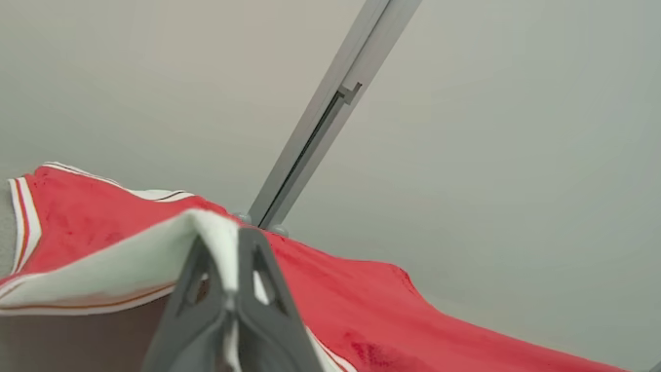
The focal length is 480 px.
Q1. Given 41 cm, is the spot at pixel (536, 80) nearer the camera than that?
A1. no

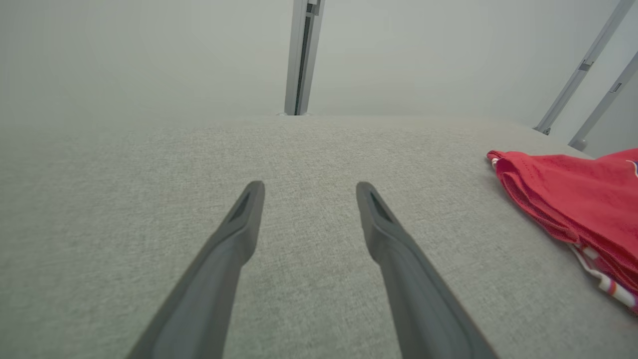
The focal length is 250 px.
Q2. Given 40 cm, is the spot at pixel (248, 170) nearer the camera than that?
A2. yes

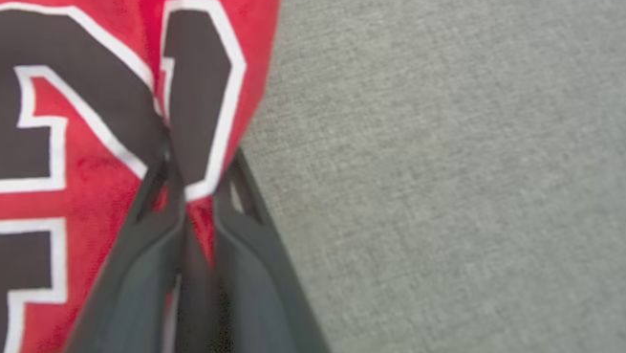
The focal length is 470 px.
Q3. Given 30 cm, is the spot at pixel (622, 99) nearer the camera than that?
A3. yes

